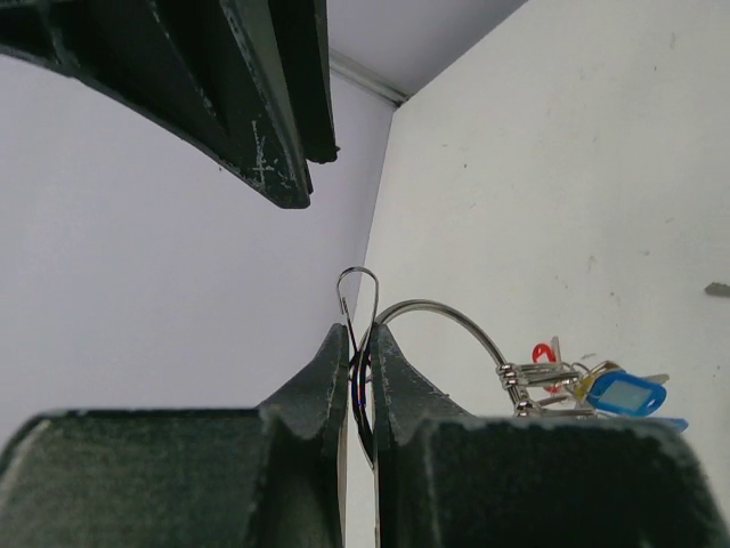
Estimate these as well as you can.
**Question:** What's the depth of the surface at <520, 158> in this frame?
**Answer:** 526 mm or so.

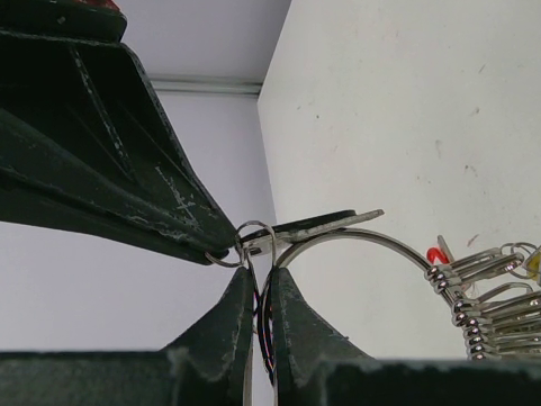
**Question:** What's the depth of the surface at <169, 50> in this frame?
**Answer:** 843 mm or so.

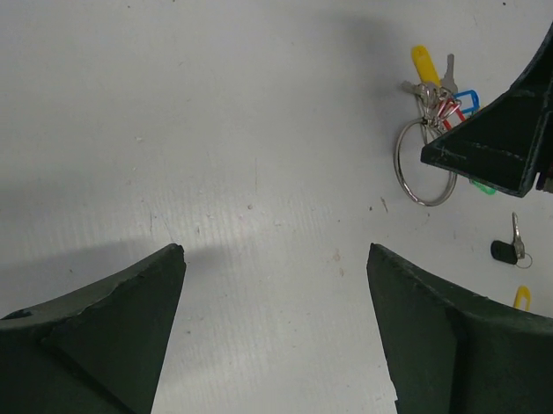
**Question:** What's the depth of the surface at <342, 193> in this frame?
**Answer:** 277 mm or so.

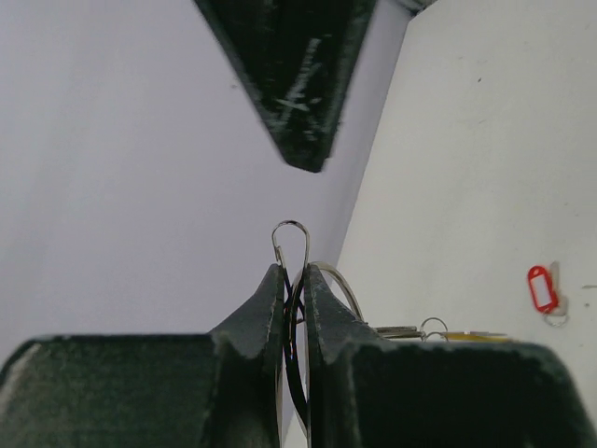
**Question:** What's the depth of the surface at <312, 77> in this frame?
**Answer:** 95 mm or so.

